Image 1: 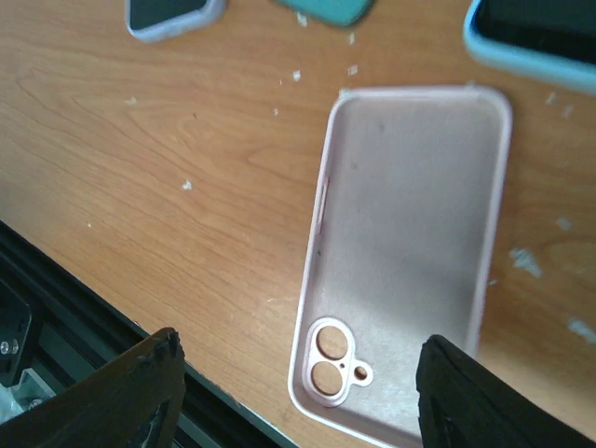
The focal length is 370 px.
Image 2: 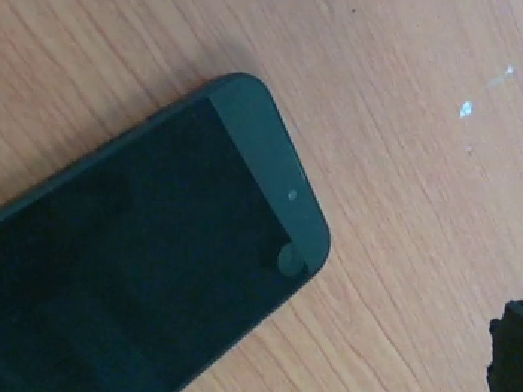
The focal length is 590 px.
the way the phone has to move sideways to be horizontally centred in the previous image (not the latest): right.
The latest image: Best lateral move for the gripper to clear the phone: right.
